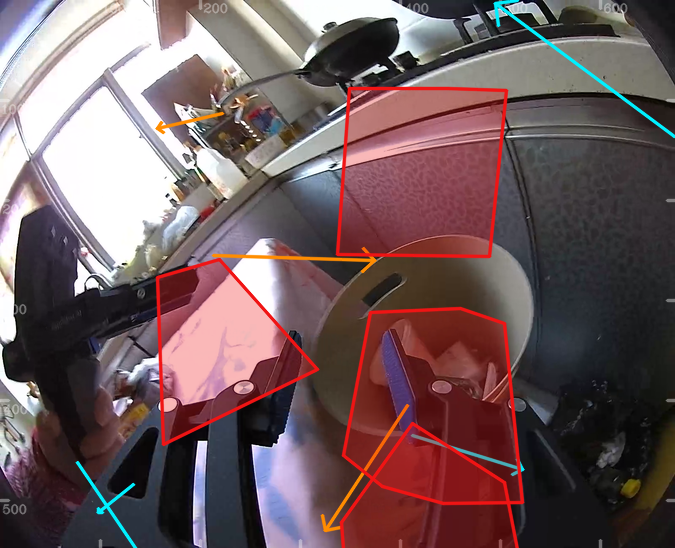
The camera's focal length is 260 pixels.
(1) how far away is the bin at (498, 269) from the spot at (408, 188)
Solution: 8.6 inches
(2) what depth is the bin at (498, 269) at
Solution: 8.6 inches
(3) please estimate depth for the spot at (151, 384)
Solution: 11.9 inches
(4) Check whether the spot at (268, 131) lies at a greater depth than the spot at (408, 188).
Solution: Yes
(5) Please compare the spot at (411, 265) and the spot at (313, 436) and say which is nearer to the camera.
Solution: The spot at (313, 436)
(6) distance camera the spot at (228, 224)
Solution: 30.9 inches
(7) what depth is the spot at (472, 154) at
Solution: 9.6 inches
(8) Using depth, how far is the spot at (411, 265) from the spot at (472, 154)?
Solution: 6.1 inches
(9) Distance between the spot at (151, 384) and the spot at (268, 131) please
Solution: 37.7 inches
